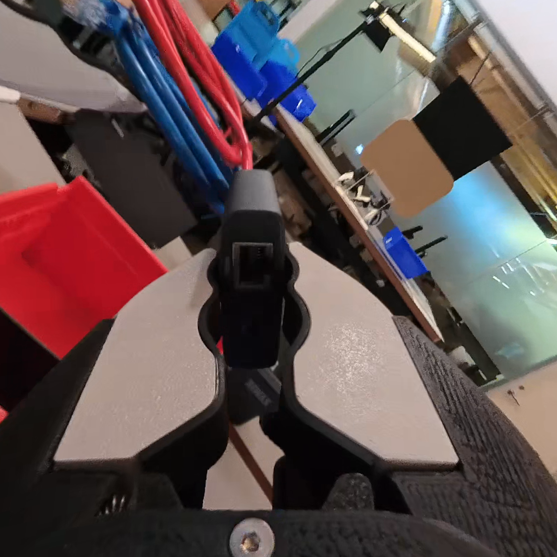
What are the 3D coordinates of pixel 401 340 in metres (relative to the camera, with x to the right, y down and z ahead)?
(0.027, 0.014, 0.090)

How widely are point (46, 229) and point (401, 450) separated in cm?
37.4

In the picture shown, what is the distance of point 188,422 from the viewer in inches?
2.71

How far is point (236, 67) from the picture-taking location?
1725 millimetres

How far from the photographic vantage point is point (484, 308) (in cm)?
369.6

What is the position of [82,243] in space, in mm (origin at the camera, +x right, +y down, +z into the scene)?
(-186, -34, 351)

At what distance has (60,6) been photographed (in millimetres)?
642

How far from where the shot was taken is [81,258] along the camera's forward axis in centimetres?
35.7

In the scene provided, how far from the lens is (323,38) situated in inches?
142.38

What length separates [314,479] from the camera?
0.08 metres

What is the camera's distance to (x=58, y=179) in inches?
18.18

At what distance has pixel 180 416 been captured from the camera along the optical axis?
70mm

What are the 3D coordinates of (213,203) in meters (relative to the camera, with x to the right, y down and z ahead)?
(-0.027, -0.031, 0.154)

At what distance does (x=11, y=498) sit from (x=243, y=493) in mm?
430
